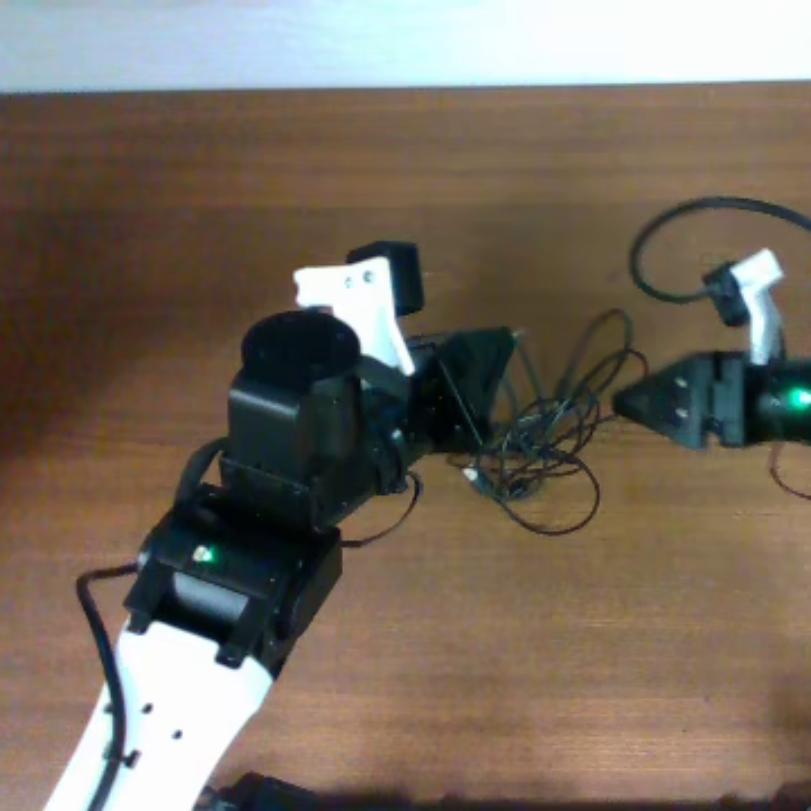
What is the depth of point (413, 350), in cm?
60.1
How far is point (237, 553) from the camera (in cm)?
49.1
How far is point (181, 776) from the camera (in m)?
0.453
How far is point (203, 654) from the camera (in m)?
0.468
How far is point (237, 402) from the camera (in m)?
0.483
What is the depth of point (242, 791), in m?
0.695
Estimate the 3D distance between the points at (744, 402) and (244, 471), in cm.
32.2
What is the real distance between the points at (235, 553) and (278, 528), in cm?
4.3
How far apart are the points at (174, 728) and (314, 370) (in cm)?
17.2
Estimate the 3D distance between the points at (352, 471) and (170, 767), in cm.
17.4
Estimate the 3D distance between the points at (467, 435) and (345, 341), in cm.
11.6
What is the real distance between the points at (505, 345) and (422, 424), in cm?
11.1
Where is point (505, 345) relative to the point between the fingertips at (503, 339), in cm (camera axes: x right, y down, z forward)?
0.2, 0.5, -0.6
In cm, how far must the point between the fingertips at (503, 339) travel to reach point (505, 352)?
1.2
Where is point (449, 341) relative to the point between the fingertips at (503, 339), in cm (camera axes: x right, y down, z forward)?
-2.7, 0.7, -9.5
